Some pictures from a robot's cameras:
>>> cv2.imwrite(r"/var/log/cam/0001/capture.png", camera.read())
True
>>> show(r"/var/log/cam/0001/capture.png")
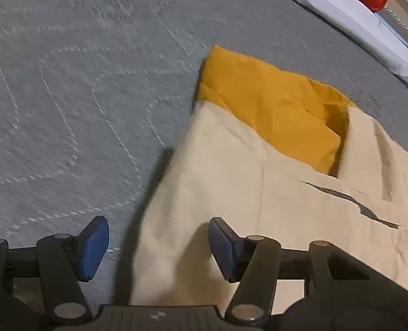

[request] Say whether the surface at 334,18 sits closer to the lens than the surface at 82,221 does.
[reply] no
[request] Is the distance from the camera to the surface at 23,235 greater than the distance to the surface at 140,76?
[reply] no
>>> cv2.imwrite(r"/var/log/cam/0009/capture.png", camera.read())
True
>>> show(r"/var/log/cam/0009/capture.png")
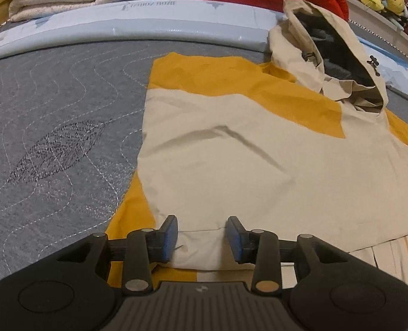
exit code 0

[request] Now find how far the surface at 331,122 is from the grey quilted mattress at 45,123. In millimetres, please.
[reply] roughly 399 mm
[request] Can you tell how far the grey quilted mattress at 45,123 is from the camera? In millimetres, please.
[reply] roughly 240 mm
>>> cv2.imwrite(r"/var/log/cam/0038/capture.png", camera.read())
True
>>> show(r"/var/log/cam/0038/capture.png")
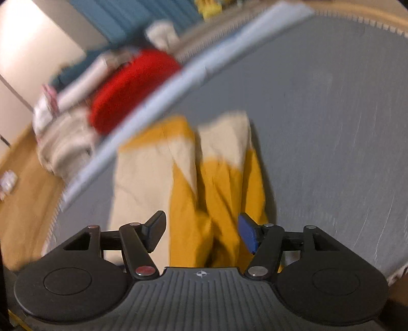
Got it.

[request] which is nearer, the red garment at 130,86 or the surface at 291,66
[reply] the surface at 291,66
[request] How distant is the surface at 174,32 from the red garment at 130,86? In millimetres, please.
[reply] roughly 763 mm
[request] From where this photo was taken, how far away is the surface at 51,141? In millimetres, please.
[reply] roughly 959 mm
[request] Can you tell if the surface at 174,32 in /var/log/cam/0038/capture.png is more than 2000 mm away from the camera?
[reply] no
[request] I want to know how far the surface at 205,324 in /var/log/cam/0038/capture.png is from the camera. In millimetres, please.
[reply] roughly 35 mm
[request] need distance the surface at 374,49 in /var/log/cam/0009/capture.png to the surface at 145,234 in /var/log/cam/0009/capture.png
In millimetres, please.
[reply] roughly 937 mm
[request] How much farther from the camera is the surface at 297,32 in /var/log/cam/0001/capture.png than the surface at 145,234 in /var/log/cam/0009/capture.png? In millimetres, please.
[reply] 349 mm
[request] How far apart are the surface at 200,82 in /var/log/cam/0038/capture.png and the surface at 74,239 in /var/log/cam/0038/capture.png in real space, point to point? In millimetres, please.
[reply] roughly 774 mm
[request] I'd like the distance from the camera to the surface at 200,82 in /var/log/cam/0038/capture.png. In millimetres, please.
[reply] roughly 728 mm
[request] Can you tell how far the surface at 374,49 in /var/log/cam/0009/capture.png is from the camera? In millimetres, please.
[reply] roughly 553 mm
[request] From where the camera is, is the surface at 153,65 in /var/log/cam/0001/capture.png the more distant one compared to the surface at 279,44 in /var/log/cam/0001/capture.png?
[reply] no
